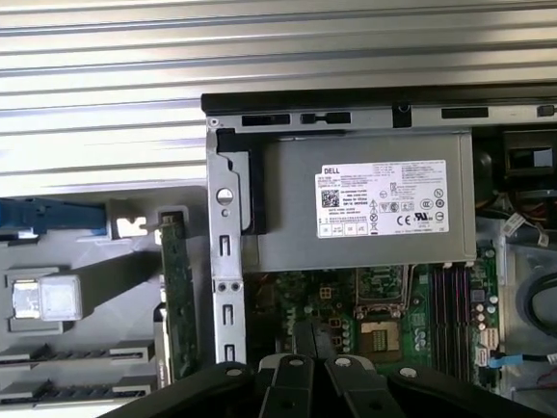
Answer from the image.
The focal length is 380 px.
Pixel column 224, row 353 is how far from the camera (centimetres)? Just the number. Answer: 20.7
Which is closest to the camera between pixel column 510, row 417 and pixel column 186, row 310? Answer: pixel column 510, row 417
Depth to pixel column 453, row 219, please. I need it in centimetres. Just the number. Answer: 22.1
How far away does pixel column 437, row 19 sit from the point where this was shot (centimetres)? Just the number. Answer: 37.4
